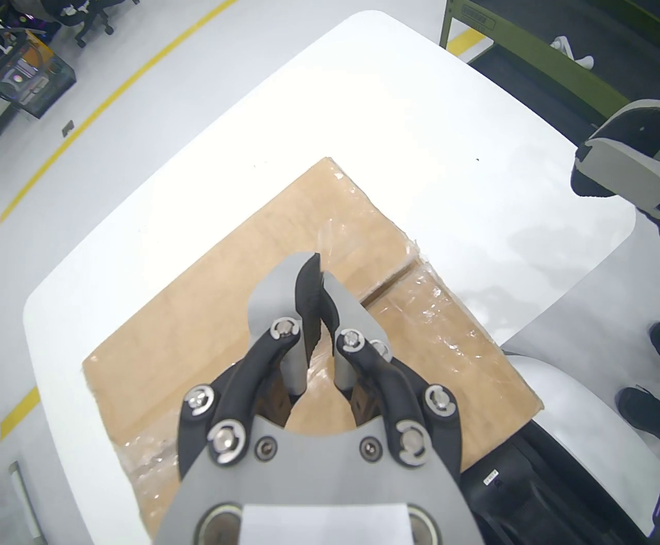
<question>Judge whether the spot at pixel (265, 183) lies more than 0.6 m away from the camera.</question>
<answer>no</answer>
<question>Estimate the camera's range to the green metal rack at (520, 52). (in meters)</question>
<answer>0.564</answer>
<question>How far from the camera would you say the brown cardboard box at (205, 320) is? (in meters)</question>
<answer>0.205</answer>
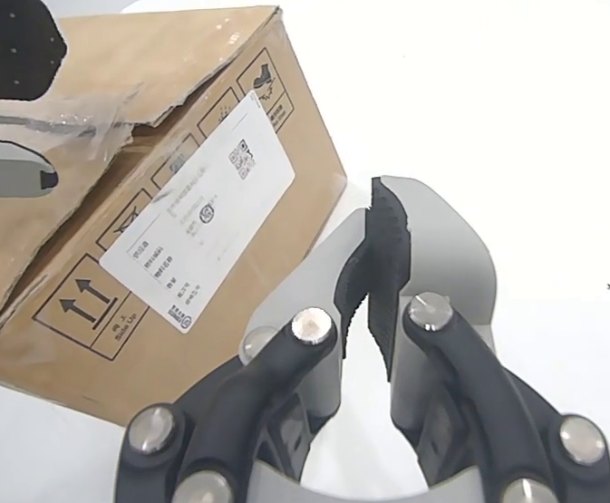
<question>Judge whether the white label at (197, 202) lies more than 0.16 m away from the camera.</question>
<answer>yes</answer>
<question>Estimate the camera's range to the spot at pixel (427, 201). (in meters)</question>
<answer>0.105</answer>
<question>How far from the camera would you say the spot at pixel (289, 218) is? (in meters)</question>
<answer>0.311</answer>
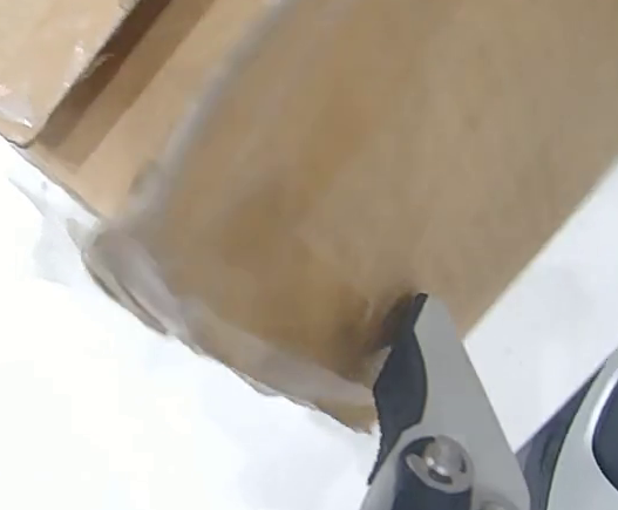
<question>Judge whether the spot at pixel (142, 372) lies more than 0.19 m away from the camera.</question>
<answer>yes</answer>
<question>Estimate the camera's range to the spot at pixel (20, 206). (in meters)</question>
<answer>0.355</answer>
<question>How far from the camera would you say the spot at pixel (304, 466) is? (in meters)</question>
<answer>0.312</answer>
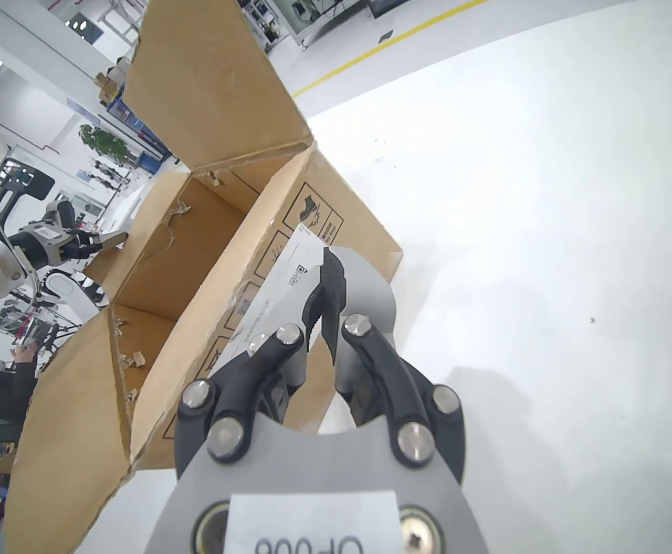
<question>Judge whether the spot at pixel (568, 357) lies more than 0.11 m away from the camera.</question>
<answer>yes</answer>
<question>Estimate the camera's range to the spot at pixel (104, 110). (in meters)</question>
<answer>4.511</answer>
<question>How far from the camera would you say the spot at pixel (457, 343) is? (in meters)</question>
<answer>0.208</answer>
